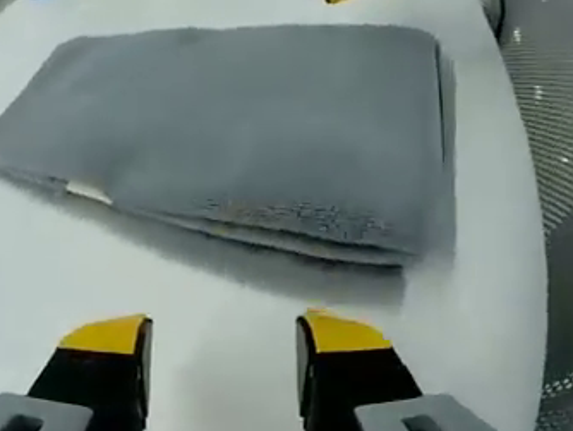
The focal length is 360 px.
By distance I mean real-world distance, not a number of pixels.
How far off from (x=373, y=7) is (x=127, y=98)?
0.24 m

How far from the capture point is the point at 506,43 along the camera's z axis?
0.763 ft

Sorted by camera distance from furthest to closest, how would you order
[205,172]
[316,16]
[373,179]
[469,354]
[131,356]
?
[316,16] > [205,172] > [373,179] > [469,354] > [131,356]

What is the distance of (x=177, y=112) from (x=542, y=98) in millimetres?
236

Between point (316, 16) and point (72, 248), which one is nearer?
point (72, 248)

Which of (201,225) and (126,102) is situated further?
(126,102)

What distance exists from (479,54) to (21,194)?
36.0cm

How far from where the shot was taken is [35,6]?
0.60 metres

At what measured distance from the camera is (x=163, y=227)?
0.585 ft

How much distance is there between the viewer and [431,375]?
4.87 inches

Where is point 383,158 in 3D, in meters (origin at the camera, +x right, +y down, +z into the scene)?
(0.044, -0.024, 0.157)

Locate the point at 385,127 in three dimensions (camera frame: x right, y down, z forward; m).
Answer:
(0.048, -0.041, 0.168)

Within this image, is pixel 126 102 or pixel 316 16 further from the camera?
pixel 316 16

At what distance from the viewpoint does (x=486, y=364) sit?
12.1cm

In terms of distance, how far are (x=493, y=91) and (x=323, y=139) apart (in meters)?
0.14

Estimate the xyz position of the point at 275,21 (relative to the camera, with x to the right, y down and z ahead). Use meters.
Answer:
(-0.007, -0.176, 0.300)

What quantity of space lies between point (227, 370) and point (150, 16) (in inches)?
15.76

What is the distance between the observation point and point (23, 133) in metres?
0.23

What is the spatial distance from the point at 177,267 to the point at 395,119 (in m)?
0.13

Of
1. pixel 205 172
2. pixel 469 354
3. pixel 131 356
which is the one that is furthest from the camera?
pixel 205 172

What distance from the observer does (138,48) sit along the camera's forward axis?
264 mm

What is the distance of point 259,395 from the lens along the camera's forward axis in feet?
0.42

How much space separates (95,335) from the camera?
9.0 cm
